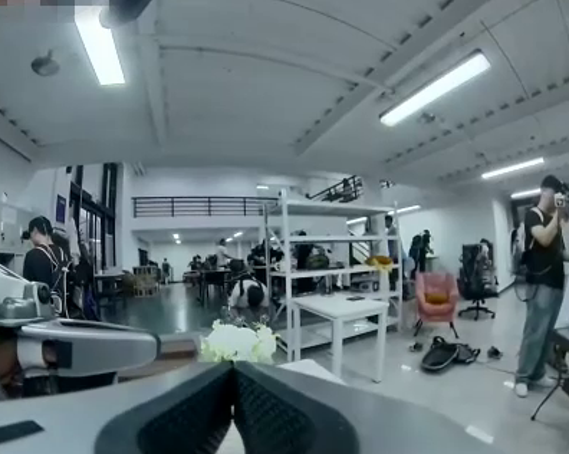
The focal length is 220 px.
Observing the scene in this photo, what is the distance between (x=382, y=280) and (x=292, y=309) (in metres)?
1.797

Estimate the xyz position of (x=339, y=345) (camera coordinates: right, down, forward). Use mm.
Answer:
(470, 921, 1575)

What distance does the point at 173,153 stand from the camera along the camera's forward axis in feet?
8.388

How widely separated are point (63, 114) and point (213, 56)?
177.5 cm

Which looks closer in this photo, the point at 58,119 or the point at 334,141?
the point at 58,119

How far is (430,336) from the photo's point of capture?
2.646 meters

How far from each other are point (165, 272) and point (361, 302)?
3.831 m

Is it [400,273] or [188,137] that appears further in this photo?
[400,273]

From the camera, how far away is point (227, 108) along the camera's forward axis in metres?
2.275

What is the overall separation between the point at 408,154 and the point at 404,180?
2.405ft

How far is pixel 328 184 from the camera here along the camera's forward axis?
4901 millimetres

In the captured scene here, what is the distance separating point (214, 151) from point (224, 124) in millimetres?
406

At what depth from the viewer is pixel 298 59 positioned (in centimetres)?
173.4

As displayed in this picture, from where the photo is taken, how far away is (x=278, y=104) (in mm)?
2352

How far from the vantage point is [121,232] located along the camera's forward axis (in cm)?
375.6

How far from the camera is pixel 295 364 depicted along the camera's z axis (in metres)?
0.760

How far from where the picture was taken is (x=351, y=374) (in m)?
1.921

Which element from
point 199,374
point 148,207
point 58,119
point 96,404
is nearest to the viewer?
point 96,404

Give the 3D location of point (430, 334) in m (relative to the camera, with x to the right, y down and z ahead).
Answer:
(2.198, 1.462, 2.734)

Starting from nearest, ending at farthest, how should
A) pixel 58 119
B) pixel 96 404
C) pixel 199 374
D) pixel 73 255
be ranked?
pixel 96 404
pixel 199 374
pixel 58 119
pixel 73 255

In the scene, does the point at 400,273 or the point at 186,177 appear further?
the point at 186,177

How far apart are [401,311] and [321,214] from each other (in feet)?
6.734

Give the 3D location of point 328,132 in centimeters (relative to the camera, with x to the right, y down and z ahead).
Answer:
(57.2, -118.5, 270.8)
